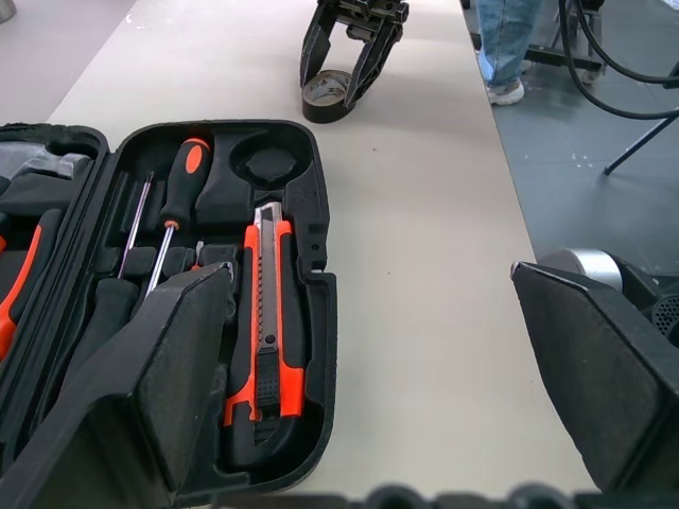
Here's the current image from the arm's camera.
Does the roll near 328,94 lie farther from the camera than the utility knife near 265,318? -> yes
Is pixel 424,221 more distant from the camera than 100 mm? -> yes
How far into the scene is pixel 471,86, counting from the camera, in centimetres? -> around 40.1 cm
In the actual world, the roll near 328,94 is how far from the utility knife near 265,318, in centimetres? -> around 22.5 cm
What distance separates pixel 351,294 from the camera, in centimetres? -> around 25.7 cm
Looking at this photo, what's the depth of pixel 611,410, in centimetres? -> around 6.8 cm
